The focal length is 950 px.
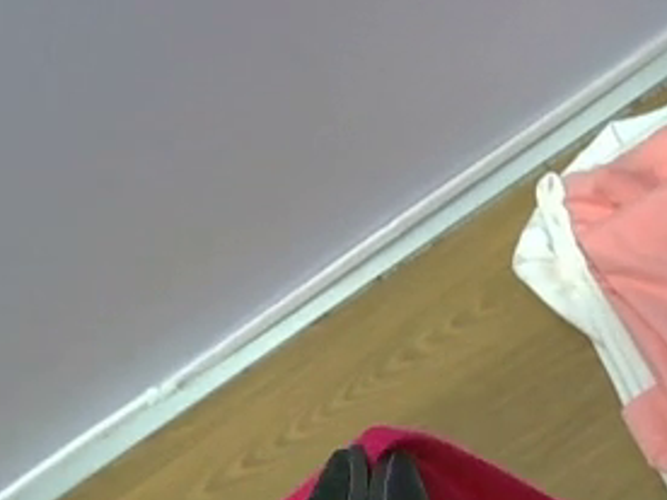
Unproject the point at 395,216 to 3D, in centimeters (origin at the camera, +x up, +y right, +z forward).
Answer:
(2.3, 4.4, 66.9)

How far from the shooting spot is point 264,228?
639 millimetres

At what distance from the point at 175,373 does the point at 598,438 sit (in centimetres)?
33.6

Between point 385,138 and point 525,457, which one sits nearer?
point 525,457

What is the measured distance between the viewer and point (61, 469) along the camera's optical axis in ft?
2.48

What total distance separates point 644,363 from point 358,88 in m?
0.23

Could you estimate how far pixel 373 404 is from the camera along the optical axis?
621 millimetres

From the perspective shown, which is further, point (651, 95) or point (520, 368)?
point (651, 95)

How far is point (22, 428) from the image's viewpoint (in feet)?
2.37

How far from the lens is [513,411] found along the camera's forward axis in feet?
1.85

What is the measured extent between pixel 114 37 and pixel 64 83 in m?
0.04

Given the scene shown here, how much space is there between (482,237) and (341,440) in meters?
0.16

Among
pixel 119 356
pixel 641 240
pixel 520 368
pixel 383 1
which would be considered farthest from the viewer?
pixel 119 356

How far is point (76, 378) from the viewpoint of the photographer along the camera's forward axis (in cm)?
69.6

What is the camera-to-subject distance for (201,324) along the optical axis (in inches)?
27.38

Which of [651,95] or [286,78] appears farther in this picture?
[651,95]

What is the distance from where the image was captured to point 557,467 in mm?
536

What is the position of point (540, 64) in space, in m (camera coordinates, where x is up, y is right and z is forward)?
(0.117, 0.131, 0.604)

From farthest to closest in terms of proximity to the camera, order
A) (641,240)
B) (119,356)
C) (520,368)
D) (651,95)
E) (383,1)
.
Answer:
(119,356)
(651,95)
(520,368)
(383,1)
(641,240)

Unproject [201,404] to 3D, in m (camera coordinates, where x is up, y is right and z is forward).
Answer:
(-0.115, -0.096, 0.702)

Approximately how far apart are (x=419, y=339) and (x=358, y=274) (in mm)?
76

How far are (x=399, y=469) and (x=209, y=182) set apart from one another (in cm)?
47.3

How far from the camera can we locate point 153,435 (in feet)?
2.35
